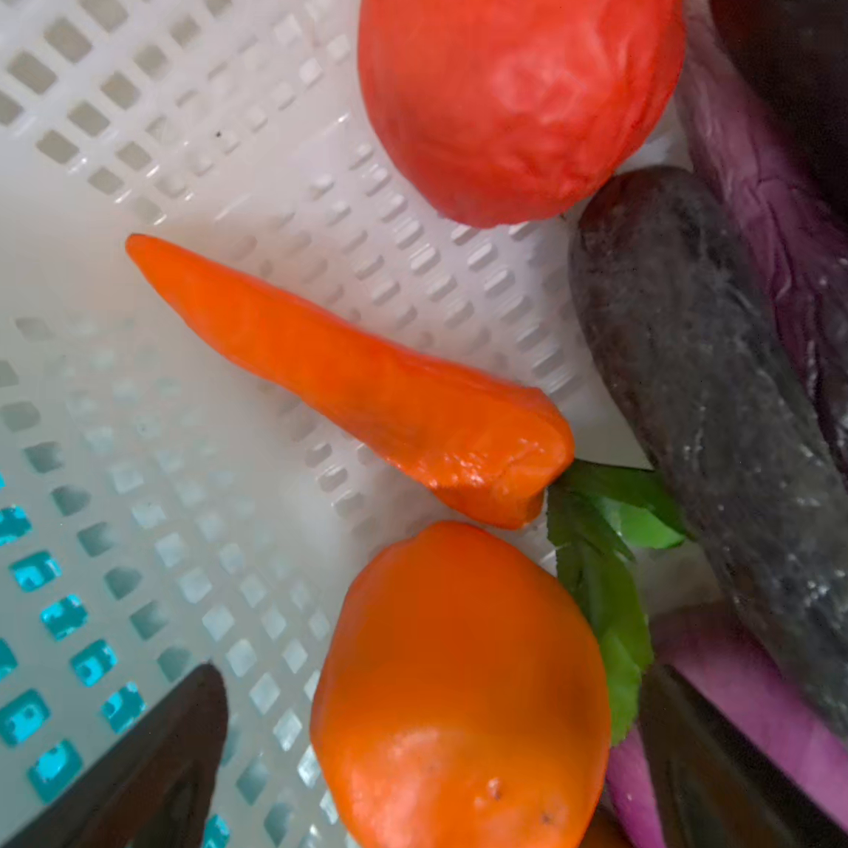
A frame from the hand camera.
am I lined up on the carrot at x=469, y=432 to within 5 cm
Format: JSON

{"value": true}

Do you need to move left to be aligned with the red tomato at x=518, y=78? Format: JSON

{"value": false}

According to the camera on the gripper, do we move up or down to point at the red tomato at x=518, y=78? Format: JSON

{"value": "up"}

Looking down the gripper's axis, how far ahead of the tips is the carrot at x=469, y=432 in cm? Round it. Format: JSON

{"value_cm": 5}

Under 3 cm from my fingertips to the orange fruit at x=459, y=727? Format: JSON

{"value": true}

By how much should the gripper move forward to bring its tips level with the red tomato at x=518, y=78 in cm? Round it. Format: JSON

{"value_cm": 5}

